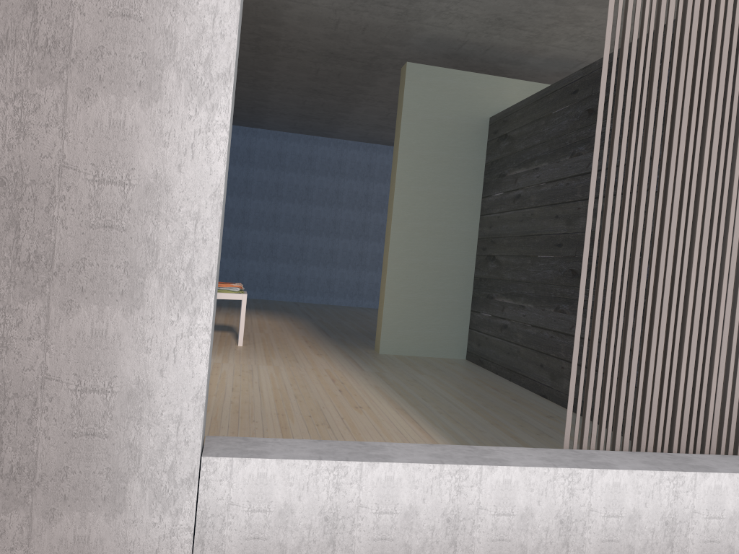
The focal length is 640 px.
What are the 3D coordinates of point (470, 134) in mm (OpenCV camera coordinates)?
(881, -1247, 5601)

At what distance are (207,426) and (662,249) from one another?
1954 mm

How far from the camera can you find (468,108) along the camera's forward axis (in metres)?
5.59

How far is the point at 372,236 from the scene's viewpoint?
10.8m

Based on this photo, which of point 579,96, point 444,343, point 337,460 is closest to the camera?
point 337,460

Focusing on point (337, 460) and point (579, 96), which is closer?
point (337, 460)

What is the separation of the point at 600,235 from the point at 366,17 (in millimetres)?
2763

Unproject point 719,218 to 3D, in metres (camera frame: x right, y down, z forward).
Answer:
(1.16, -0.19, 2.12)

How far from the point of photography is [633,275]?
2.04 meters

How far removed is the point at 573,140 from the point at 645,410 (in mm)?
2479

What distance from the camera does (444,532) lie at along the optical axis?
5.67 ft

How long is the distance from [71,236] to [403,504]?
1077 mm

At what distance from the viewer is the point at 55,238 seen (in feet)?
4.93

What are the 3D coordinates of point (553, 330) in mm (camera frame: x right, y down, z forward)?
(1199, 350, 4161)

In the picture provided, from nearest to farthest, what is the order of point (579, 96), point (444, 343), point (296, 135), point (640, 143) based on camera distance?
point (640, 143), point (579, 96), point (444, 343), point (296, 135)

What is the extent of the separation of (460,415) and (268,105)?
20.8 ft

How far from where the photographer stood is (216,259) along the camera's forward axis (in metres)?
1.57

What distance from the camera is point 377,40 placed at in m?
5.75

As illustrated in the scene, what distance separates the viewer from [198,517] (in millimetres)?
1599

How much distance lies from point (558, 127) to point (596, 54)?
1686mm

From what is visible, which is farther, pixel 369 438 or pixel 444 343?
pixel 444 343

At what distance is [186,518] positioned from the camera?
1587 millimetres
